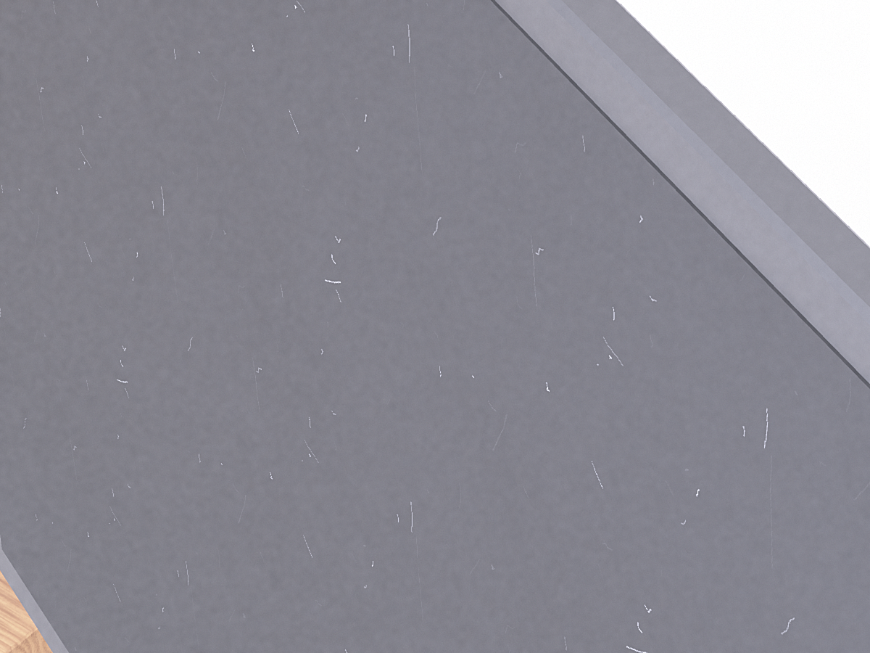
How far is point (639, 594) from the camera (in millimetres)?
465

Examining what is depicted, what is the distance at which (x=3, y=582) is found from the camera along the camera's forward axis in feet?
2.833

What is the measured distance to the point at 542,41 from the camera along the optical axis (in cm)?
43.8

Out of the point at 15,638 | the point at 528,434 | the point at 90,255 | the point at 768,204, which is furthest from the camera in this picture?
the point at 15,638

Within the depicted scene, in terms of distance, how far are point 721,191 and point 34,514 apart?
0.366 m

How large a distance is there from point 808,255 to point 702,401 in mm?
40

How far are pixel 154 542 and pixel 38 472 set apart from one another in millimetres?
71

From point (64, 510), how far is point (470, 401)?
0.792ft

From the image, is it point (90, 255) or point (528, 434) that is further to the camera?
point (90, 255)

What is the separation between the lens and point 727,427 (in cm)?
42.4

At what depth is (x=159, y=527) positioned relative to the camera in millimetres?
663

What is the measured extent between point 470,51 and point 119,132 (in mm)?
160

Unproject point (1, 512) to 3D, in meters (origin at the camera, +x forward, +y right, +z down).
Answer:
(0.773, -0.099, 0.042)

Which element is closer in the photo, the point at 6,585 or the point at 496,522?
the point at 496,522

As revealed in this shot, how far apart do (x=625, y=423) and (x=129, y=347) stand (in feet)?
0.684

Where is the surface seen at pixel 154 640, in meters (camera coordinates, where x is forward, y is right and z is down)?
(0.692, -0.057, 0.064)

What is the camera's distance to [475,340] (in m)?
0.489

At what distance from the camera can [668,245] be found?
42.3cm

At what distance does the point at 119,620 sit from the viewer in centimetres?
71.1

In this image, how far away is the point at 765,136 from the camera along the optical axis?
1.068 metres

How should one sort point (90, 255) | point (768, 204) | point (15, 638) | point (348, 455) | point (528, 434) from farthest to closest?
point (15, 638) > point (90, 255) > point (348, 455) > point (528, 434) > point (768, 204)

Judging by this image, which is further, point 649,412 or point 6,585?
point 6,585

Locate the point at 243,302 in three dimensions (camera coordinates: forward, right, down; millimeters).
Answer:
(575, -32, -4)
